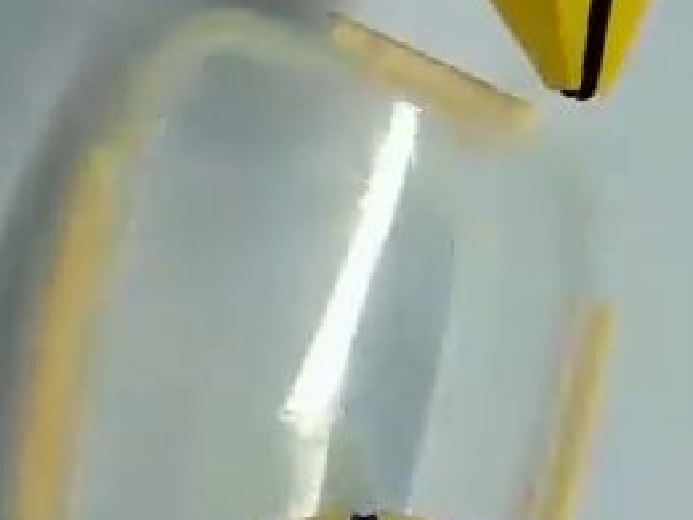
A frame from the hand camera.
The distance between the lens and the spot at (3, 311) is 0.165 metres.
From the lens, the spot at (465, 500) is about 0.225 metres away.
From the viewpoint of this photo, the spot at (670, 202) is 0.293 metres away.
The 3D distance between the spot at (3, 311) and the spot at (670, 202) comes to 0.338 metres.
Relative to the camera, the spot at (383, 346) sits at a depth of 0.216 metres.
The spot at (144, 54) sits 0.189 metres from the camera.
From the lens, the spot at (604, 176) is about 0.271 metres away.
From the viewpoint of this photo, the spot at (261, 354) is 0.198 metres away.
